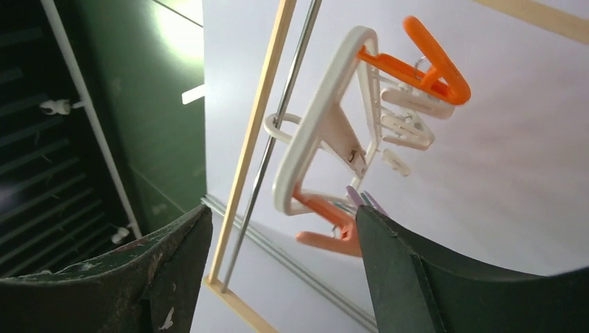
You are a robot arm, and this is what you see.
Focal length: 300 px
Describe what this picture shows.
A tilted view past two dark gripper fingers shows a white plastic frame with orange and white hooks or clips, hanging near a metal rod and a light wooden frame against a pale surface.
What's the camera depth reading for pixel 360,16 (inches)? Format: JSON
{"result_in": 18.3}
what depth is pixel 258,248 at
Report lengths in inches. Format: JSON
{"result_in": 41.0}
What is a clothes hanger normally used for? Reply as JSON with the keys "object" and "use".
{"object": "clothes hanger", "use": "hanging up clothes"}
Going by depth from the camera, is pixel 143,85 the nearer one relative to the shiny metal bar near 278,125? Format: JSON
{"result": false}
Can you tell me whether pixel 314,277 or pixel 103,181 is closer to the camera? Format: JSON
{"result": "pixel 314,277"}
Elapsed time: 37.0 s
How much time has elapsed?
37.0 s
